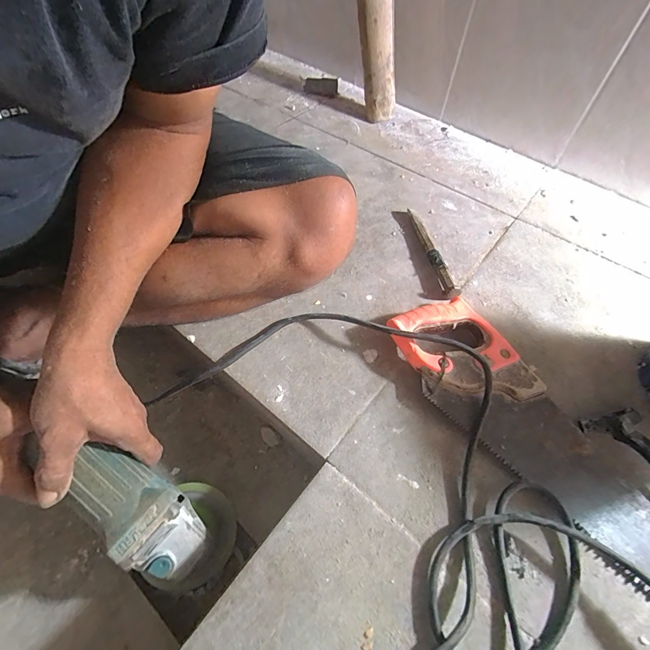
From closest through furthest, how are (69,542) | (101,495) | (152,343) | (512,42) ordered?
(101,495) → (69,542) → (152,343) → (512,42)

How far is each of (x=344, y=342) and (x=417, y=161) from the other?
0.44m

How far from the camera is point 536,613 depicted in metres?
0.28

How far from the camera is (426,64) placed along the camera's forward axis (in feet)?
2.37

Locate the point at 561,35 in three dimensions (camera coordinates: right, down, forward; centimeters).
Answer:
(39.6, -48.5, 57.3)

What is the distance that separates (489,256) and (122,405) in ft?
1.68

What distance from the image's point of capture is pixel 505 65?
634mm

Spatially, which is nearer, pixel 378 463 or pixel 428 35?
pixel 378 463

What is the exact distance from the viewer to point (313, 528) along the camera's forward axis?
0.31 meters

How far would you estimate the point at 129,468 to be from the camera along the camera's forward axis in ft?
1.08

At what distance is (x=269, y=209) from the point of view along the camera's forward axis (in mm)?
340

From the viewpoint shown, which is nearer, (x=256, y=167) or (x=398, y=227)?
(x=256, y=167)

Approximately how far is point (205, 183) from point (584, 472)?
47.2 cm

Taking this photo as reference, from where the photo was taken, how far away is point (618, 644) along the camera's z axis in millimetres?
275

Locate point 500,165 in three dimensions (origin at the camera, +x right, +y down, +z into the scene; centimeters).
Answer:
(34.3, -31.0, 66.6)

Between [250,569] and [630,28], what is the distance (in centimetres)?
83.0

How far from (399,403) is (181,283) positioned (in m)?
0.27

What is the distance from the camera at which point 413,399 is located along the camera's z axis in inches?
15.11

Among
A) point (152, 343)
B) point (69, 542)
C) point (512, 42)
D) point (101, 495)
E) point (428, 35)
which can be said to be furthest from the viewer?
point (428, 35)

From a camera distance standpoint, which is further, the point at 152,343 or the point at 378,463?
the point at 152,343

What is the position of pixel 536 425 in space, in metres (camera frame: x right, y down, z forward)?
(0.224, 0.106, 0.363)

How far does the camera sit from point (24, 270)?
420mm

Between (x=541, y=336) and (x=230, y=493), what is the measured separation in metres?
0.43
